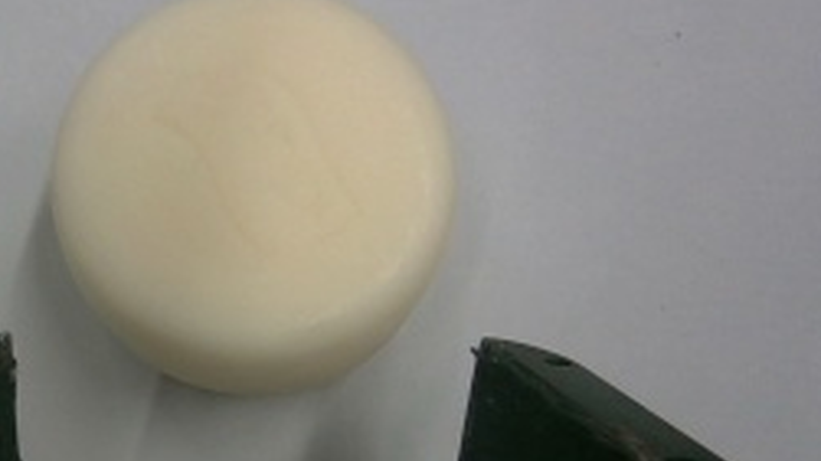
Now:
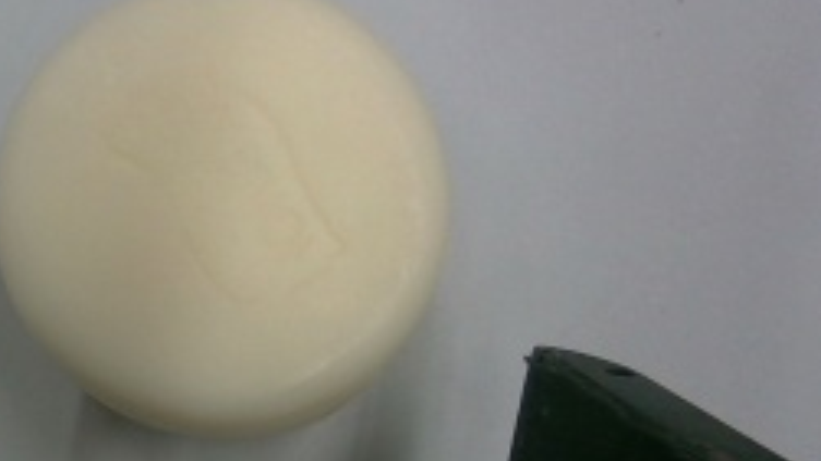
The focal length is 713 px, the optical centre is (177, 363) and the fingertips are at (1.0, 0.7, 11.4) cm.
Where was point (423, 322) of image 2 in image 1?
[426, 285]
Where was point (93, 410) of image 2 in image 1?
[129, 377]
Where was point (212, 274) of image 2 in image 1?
[243, 228]
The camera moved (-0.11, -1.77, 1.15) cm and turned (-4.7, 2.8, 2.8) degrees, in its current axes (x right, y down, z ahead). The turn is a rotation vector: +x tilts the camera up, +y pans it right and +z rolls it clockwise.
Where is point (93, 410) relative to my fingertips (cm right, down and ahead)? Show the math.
Match in image 1: (129, 377)
Lens distortion: small
Corrected for the turn = (129, 377) rotated by (4.7, -2.8, -2.8) degrees = (93, 322)
Parallax in y = 322 - 410 = -88 px
Pixels from centre = 322 - 363 = -41 px
Depth = (focal length × move down - pixels from centre × move ahead) / parallax = (713 × (-1.77) - (-41) × 1.15) / (-88) = (-1262.01 - (-47.15)) / (-88) = -1214.86 / (-88) = 13.8 cm
Right of the camera = (x - centre x) × depth / focal length = (93 - 177) × 13.8 / 713 = -1.6 cm
Down from the camera = (y - centre y) × depth / focal length = (410 - 363) × 13.8 / 713 = 0.9 cm
From the fingertips = (right, down, depth) - fingertips = (-1.6, 0.9, 13.8) - (1.0, 0.7, 11.4) = (-2.6, 0.2, 2.4) cm
If I closed now, would that point be between the fingertips? no
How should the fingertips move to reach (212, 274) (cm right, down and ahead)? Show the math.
Match in image 1: (243, 228)
Lens distortion: small
Corrected for the turn = (243, 228) rotated by (4.7, -2.8, -2.8) degrees = (201, 165)
Parallax in y = 165 - 274 = -109 px
Pixels from centre = 165 - 363 = -198 px
Depth = (focal length × move down - pixels from centre × move ahead) / parallax = (713 × (-1.77) - (-198) × 1.15) / (-109) = (-1262.01 - (-227.7)) / (-109) = -1034.31 / (-109) = 9.5 cm
Right of the camera = (x - centre x) × depth / focal length = (212 - 177) × 9.5 / 713 = 0.5 cm
Down from the camera = (y - centre y) × depth / focal length = (274 - 363) × 9.5 / 713 = -1.2 cm
From the fingertips = (right, down, depth) - fingertips = (0.5, -1.2, 9.5) - (1.0, 0.7, 11.4) = (-0.5, -1.9, -1.9) cm
If I closed now, would that point be between the fingertips? no
